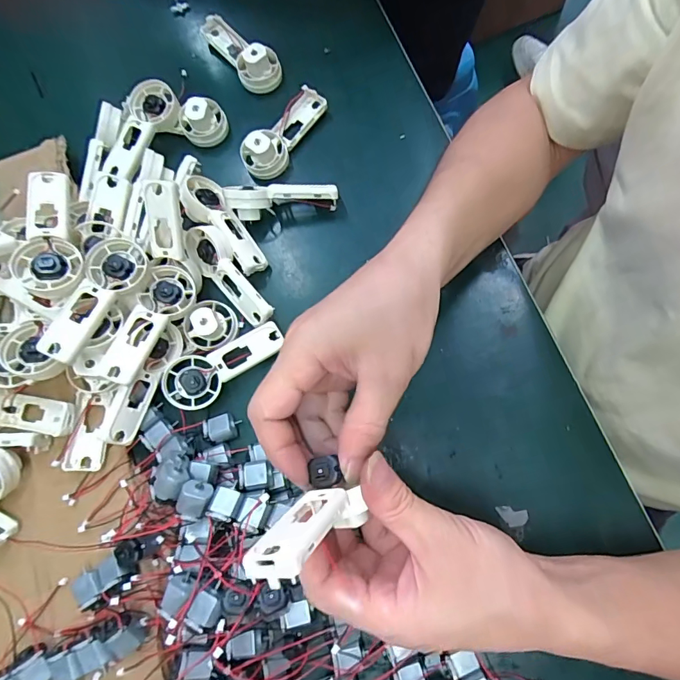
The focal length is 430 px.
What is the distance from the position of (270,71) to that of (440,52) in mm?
367

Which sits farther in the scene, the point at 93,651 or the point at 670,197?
the point at 93,651

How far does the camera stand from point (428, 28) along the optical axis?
0.59 metres

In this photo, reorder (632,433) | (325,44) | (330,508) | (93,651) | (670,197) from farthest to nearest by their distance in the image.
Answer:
(325,44), (632,433), (93,651), (670,197), (330,508)

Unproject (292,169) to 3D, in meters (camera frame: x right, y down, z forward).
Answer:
(-0.039, -0.151, 0.397)

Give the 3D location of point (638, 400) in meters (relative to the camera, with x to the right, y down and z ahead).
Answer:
(0.220, 0.045, 0.292)

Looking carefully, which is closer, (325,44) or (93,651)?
(93,651)

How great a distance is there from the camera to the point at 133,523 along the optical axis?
30.0 cm

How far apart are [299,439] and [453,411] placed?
0.14m

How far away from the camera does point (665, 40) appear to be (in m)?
0.22

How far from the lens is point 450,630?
190mm

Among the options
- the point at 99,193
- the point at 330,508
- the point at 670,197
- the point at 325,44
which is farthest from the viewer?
the point at 325,44

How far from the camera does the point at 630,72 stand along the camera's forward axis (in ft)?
0.81

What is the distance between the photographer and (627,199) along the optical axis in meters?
0.27

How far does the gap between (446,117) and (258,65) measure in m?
0.51

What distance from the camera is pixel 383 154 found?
1.299 ft

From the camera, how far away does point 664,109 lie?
23.8 cm

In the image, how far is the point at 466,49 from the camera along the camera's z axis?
71.2cm

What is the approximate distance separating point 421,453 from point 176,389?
190 millimetres

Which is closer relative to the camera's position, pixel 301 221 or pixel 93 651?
pixel 93 651

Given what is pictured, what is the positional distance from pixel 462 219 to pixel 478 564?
193mm

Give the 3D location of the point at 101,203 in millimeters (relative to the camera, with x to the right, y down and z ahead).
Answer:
(-183, -105, 361)

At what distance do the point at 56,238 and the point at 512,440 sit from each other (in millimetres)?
356
